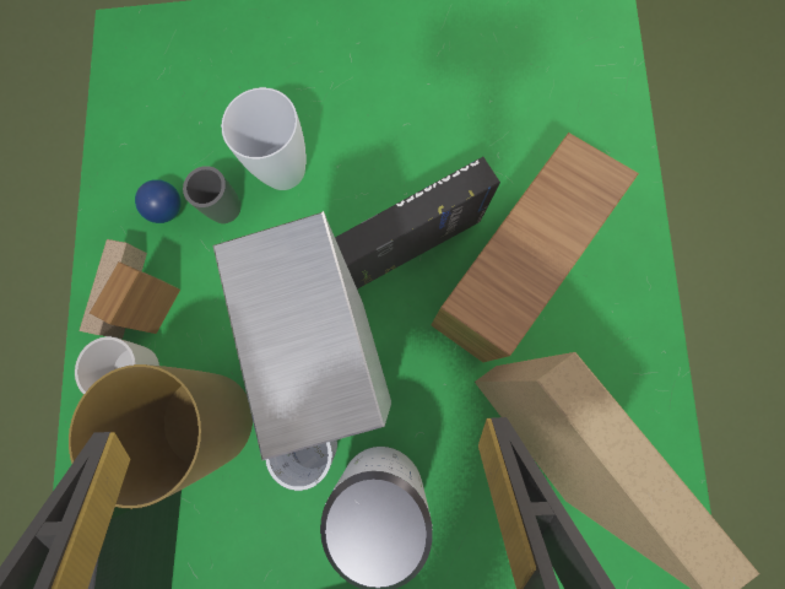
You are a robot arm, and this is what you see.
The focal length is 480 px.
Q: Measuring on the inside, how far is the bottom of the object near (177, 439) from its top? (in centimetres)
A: Approx. 11.9 centimetres.
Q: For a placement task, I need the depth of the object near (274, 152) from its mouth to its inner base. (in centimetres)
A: Approx. 7.6 centimetres.
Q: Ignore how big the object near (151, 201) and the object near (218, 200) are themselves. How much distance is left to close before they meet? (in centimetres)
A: Approx. 1.8 centimetres.
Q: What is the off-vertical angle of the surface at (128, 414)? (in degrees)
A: Approx. 2 degrees.
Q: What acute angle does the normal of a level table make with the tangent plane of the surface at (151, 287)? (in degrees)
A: Approx. 0 degrees.
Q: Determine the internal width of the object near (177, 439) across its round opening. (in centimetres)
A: Approx. 8.5 centimetres.
